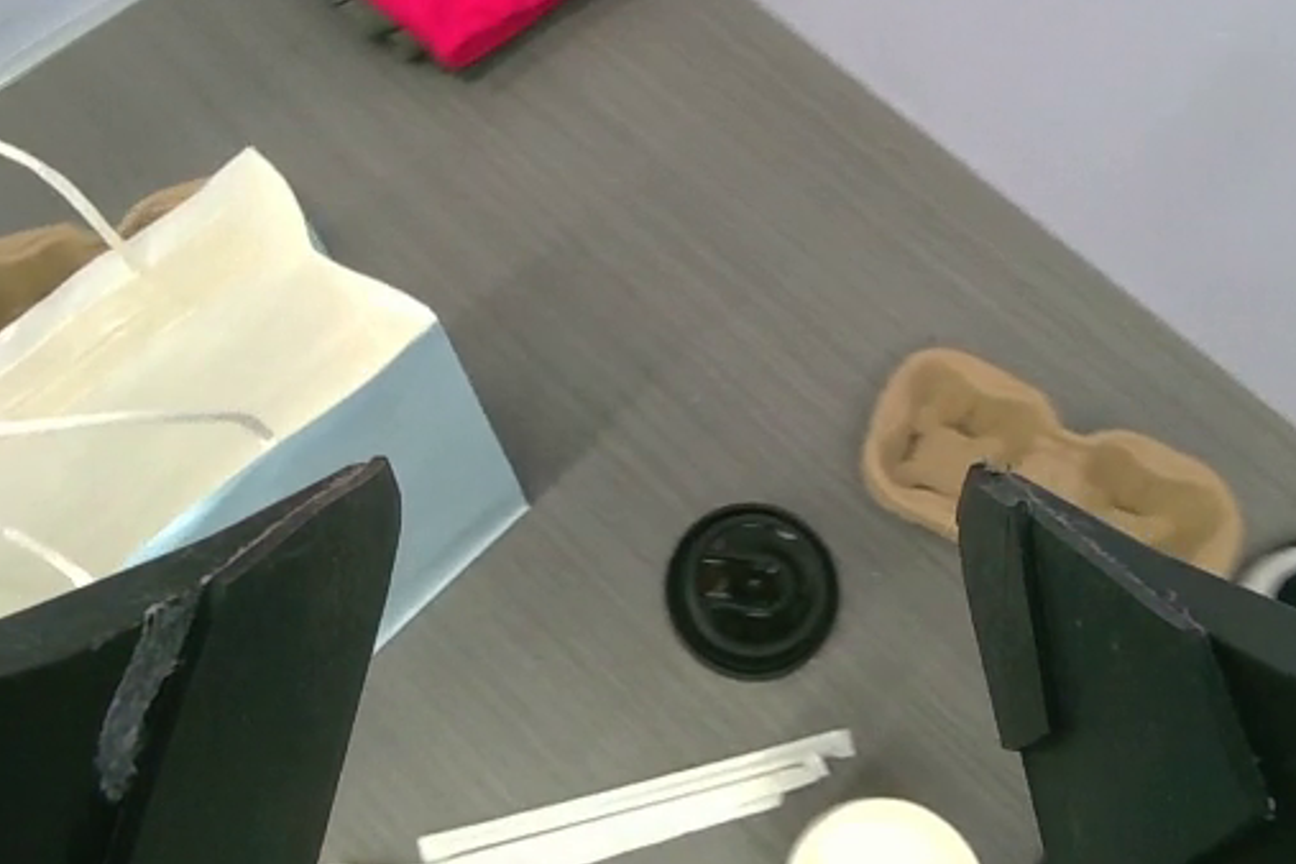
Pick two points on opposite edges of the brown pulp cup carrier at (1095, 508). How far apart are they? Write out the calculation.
Real size ~ 21.5 cm
Edge pixels: (876, 408), (1229, 570)
Size in the image = sqrt((1229 - 876)**2 + (570 - 408)**2) = 388 px
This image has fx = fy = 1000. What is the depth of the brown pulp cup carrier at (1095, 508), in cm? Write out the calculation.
Distance = focal length * real size / size in the image = 1000 * 21.5 / 388 = 55.4 cm
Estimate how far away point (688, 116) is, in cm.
72.5
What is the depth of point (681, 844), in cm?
53.8
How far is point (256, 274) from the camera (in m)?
0.45
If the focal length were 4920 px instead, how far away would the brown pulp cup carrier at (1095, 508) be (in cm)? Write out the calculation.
Distance = focal length * real size / size in the image = 4920 * 21.5 / 388 = 272.6 cm
